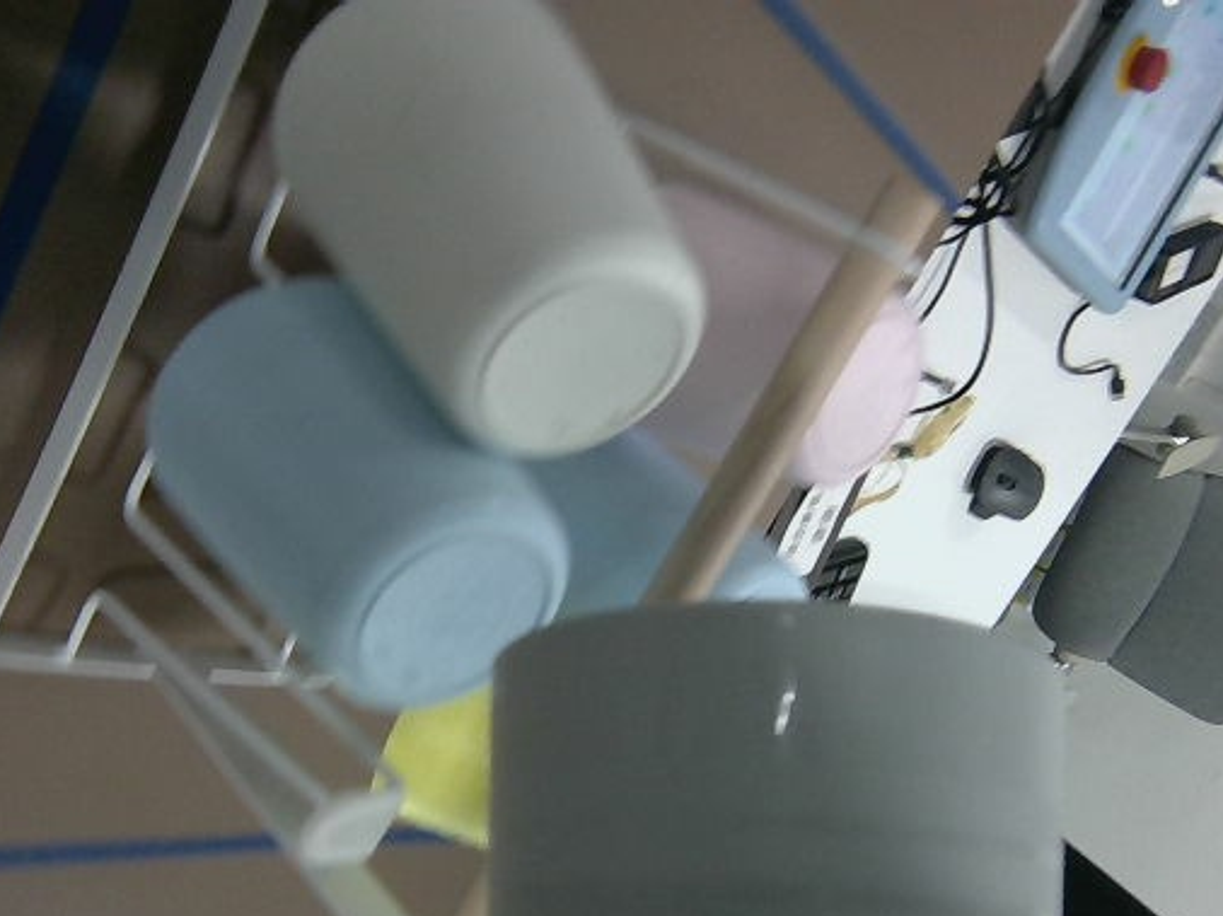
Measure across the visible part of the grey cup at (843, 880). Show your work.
True span ≈ 6.3 cm
Opposite edges: (494, 880), (1059, 880)
Span in the image = 1059 − 494 = 565 px
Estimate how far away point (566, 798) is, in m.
0.12
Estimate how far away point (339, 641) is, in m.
0.22
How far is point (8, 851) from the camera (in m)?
0.39
